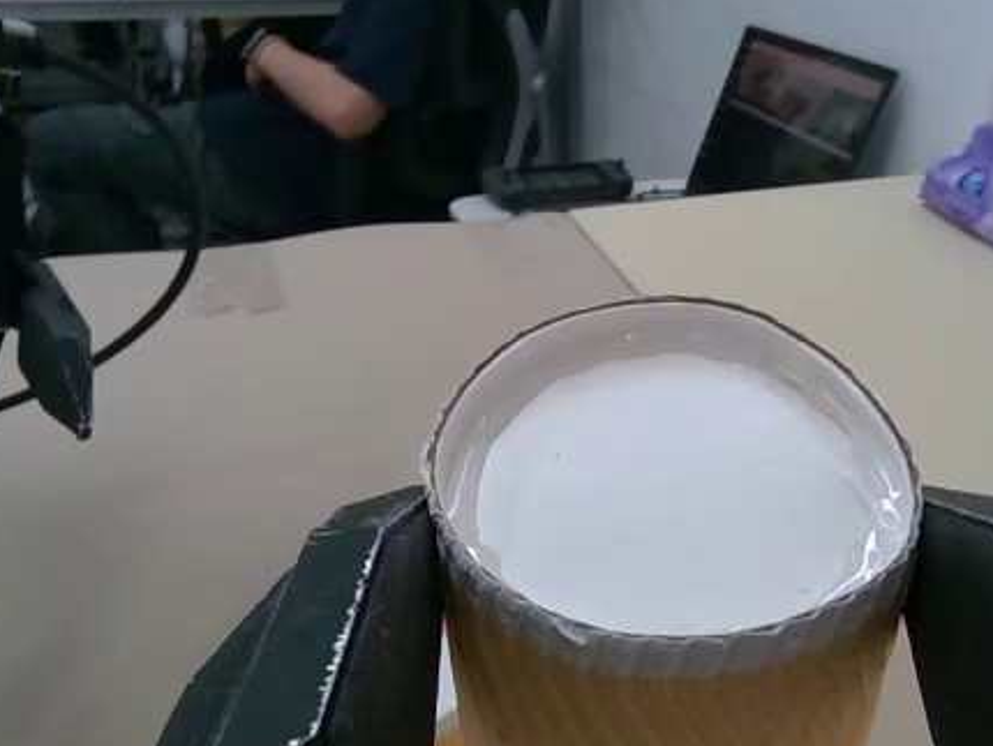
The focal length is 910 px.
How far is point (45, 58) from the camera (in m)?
0.262
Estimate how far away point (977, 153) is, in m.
0.796
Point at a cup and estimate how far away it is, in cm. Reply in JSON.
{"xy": [675, 500], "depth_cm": 10.1}
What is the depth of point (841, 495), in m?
0.100
